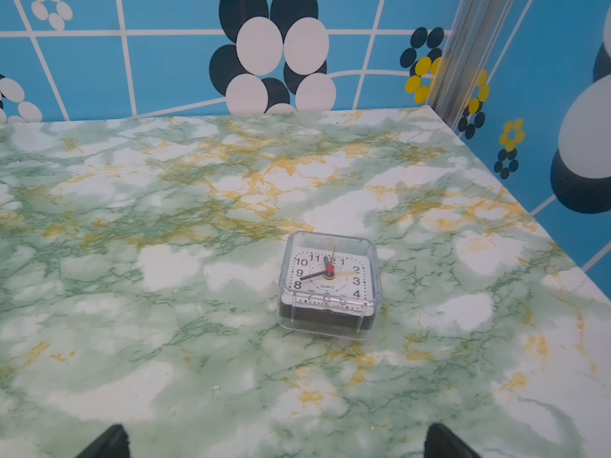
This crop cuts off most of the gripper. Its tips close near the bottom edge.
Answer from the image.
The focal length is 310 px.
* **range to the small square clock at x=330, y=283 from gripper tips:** 10.8 centimeters
